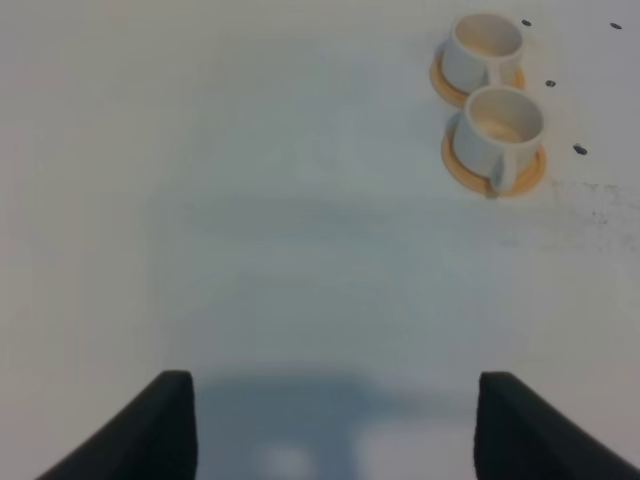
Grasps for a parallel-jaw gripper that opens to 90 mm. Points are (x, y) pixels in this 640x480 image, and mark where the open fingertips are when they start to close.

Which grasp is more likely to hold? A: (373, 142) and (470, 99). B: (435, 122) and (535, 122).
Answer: B

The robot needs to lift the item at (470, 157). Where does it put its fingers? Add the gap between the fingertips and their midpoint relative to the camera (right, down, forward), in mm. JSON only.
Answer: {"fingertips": [[439, 125], [547, 166]], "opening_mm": 77, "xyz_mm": [120, -63, 420]}

